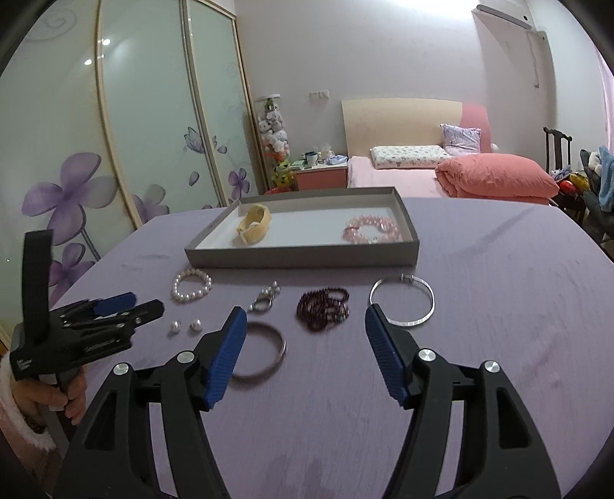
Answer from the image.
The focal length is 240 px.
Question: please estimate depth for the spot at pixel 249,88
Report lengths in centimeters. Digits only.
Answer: 191.4

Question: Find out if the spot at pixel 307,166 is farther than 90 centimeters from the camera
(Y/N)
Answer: Y

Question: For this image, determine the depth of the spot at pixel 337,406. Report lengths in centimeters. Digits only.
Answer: 14.6

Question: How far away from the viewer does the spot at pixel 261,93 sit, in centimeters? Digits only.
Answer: 193.1

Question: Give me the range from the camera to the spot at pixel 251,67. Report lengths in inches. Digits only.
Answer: 70.3

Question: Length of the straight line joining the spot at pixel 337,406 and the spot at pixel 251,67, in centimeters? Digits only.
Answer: 258.2

